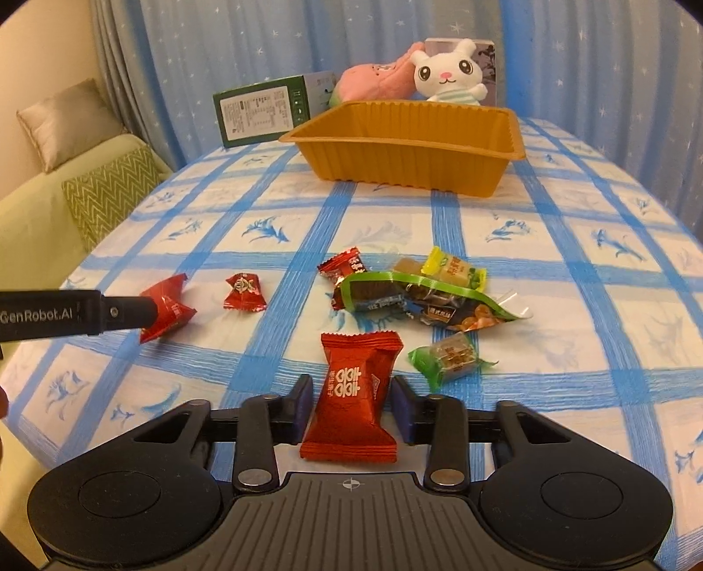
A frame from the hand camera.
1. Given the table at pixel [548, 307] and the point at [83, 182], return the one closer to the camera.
the table at pixel [548, 307]
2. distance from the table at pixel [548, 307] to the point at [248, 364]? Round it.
0.21 meters
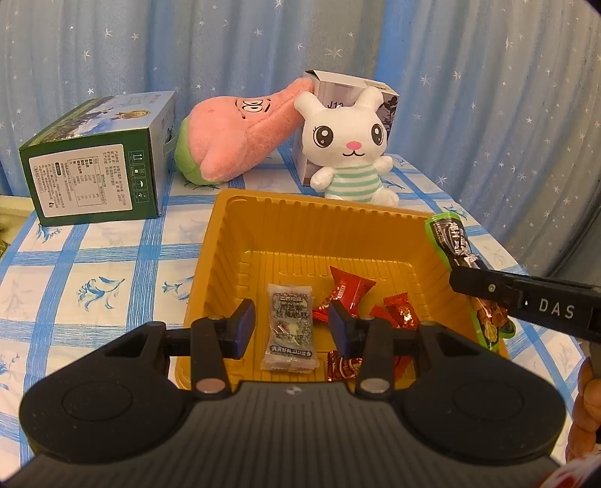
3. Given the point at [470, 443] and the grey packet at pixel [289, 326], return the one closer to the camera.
the point at [470, 443]
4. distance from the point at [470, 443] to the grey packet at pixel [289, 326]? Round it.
0.20 meters
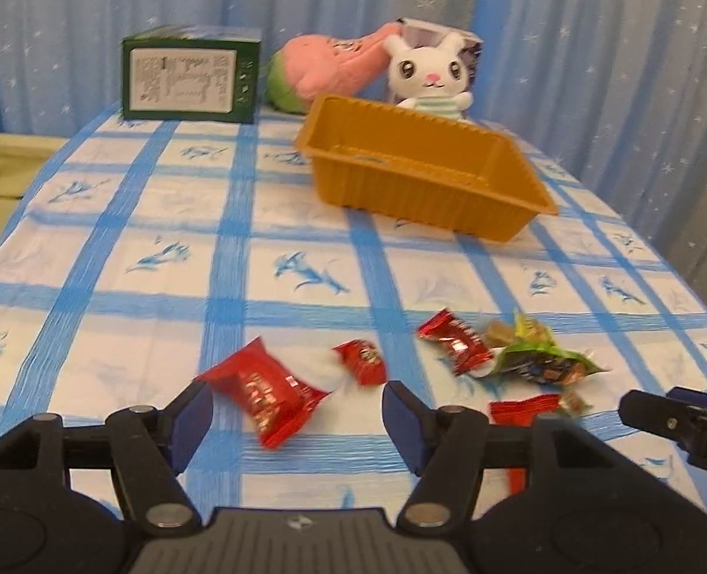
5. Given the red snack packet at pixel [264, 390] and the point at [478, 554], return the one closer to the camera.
the point at [478, 554]
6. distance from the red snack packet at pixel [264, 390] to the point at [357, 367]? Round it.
0.07 meters
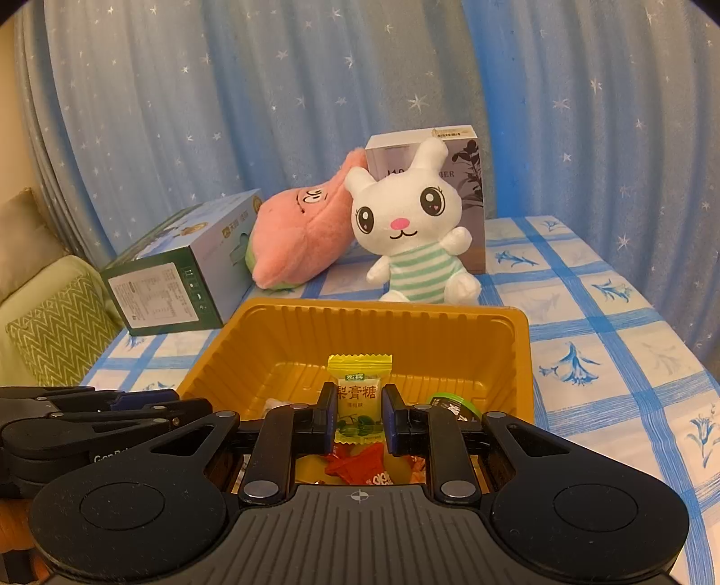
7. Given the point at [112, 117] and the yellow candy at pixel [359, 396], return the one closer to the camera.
the yellow candy at pixel [359, 396]
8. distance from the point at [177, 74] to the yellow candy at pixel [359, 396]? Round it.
0.82 meters
